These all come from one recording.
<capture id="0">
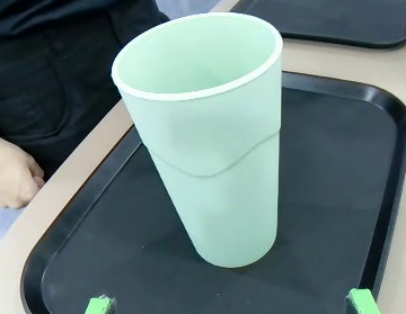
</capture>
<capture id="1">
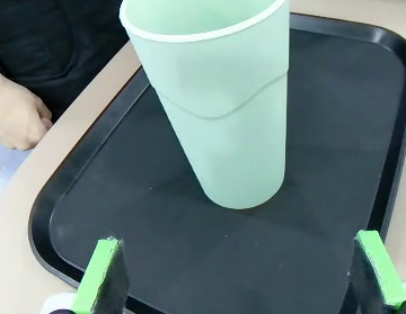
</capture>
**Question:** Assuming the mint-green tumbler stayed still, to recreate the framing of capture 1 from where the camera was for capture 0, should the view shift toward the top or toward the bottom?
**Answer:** toward the bottom

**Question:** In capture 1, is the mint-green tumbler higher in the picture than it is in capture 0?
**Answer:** yes

